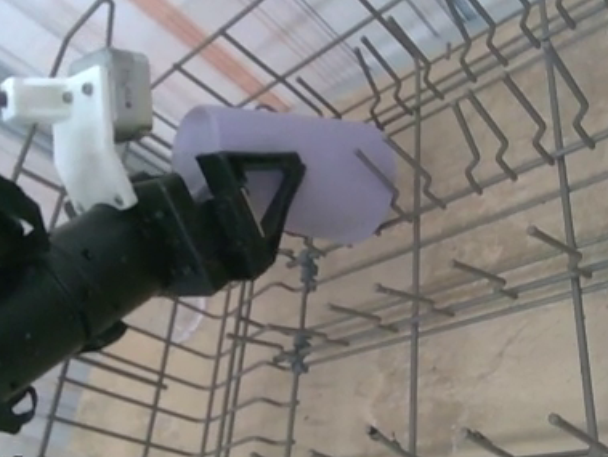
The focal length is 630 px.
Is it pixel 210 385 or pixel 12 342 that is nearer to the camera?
pixel 12 342

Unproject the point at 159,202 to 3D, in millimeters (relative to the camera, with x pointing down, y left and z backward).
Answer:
(-12, 70, -311)

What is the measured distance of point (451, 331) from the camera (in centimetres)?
42.8

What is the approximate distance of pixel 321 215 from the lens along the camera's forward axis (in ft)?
1.330

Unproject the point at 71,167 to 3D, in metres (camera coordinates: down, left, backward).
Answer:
(-0.031, 0.120, -0.335)

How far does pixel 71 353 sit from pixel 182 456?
1.068 ft

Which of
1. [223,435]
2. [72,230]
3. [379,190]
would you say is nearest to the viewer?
[72,230]

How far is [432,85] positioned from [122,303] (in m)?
0.351

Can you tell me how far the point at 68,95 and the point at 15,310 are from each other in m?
0.114

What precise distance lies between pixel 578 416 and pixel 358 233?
0.180 metres

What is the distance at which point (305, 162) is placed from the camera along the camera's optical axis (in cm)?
38.4

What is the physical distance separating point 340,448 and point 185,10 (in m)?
0.481

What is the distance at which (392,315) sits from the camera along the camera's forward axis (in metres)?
0.475

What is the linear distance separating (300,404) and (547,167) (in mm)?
260

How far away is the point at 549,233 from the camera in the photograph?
409 millimetres

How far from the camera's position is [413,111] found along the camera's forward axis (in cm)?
56.4

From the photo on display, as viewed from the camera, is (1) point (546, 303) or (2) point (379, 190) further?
(2) point (379, 190)

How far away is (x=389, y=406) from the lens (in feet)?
1.430

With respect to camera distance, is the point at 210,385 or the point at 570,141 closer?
the point at 570,141

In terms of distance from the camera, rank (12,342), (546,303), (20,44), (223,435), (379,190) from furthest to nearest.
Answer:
(20,44) → (223,435) → (379,190) → (546,303) → (12,342)

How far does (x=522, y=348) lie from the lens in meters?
0.382

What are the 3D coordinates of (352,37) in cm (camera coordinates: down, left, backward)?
(-19.5, -5.0, -66.8)

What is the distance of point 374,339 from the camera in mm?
477
